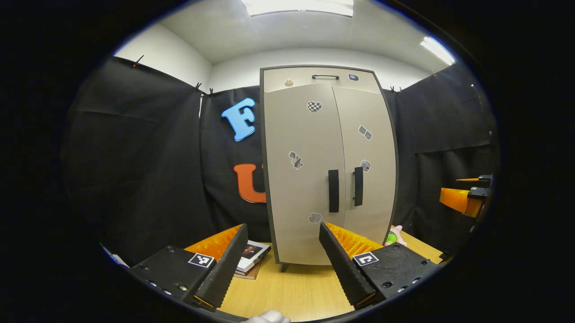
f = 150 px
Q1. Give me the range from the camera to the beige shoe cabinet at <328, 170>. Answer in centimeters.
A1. 39.9 cm

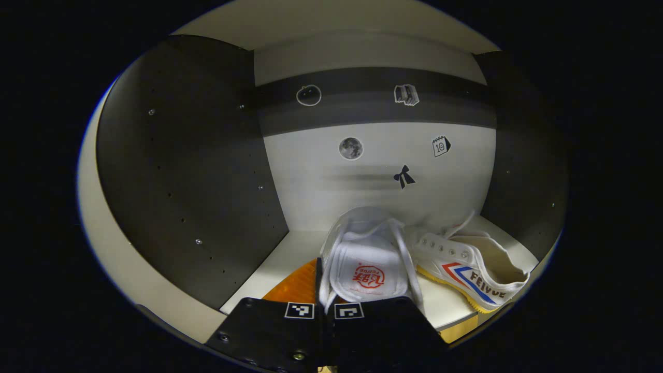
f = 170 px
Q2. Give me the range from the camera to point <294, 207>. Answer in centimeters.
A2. 32.3 cm

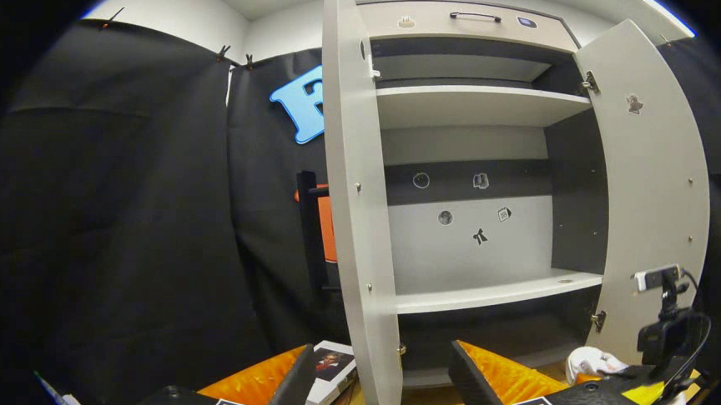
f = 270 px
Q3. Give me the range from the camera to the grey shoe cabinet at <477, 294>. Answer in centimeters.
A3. 41.9 cm

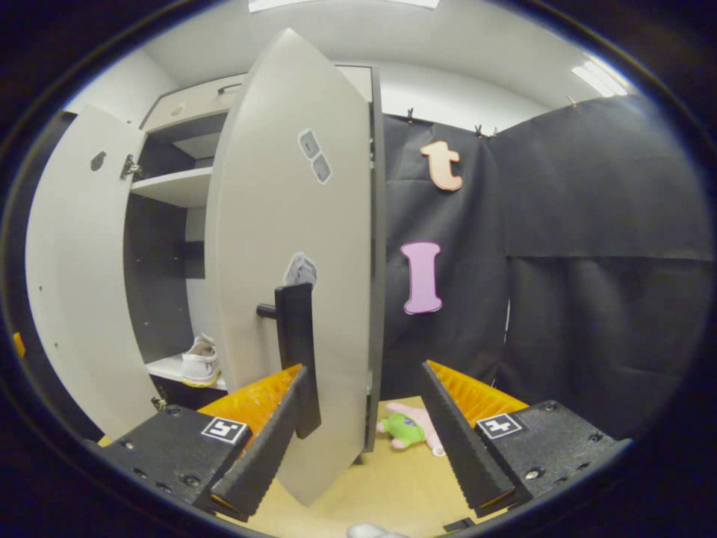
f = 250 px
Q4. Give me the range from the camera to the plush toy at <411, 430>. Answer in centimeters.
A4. 52.2 cm

